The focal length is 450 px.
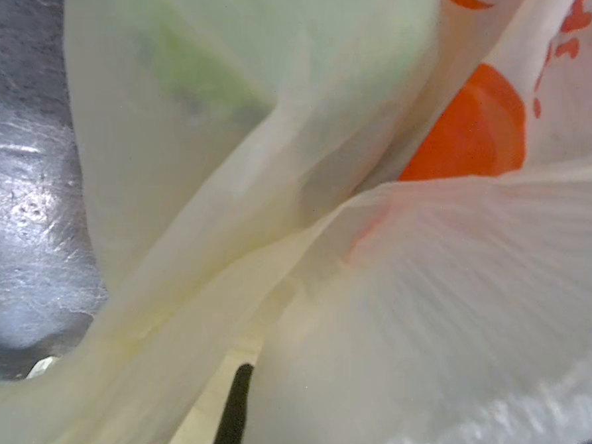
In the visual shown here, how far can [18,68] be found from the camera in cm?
10.2

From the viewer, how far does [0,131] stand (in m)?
0.11

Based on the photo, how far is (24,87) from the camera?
10.5cm

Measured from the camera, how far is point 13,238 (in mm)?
125

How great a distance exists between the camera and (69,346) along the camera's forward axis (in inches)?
6.06

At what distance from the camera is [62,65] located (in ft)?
0.35
